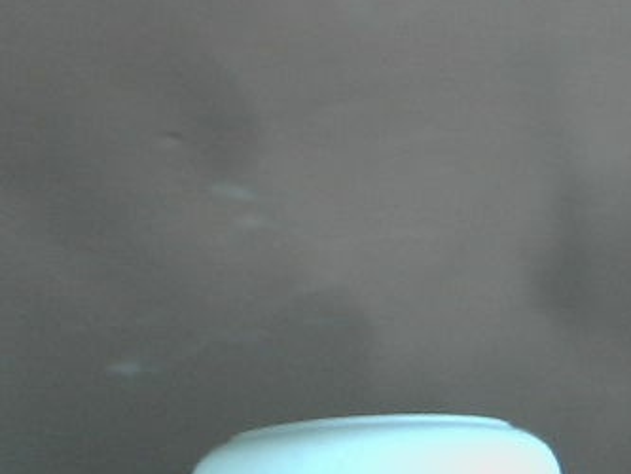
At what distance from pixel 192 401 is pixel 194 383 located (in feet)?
0.04

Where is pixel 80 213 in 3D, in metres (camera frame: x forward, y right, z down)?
(0.199, -0.053, -0.005)

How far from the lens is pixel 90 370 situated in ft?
0.85

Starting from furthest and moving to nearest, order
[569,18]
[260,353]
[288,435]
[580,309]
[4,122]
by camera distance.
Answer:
1. [260,353]
2. [580,309]
3. [4,122]
4. [569,18]
5. [288,435]

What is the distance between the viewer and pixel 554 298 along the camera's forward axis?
22.3 cm

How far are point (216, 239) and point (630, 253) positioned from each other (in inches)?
3.79

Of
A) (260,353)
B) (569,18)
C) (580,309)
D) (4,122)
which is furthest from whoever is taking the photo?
(260,353)

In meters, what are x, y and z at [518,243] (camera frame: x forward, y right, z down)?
(0.205, 0.047, 0.001)

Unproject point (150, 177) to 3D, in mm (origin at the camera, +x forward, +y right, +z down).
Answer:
(188, -35, -13)

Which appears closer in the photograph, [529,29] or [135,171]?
[529,29]

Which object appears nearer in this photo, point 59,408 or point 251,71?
point 251,71

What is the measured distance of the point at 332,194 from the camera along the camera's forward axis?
0.628 ft

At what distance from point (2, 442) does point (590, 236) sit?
0.20 metres

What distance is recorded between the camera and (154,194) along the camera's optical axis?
0.19 m

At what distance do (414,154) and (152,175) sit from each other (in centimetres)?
5.6

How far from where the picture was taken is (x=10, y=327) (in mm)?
240

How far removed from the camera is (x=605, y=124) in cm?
17.2

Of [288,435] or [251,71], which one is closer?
[288,435]

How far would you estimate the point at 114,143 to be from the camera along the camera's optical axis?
0.591ft

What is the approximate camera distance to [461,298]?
0.22m

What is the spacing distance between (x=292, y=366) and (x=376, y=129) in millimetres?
100

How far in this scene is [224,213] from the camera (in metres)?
0.20

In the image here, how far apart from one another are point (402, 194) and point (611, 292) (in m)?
0.07
